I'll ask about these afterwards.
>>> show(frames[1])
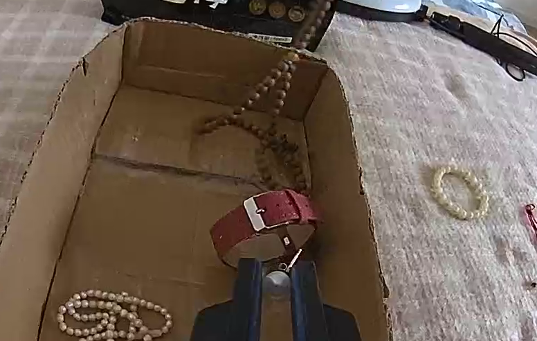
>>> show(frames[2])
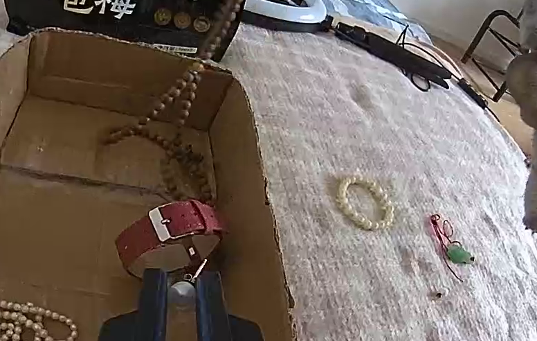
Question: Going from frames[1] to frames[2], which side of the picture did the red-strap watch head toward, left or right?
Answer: Left

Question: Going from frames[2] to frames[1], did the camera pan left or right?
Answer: Left

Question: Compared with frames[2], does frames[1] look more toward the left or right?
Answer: Left

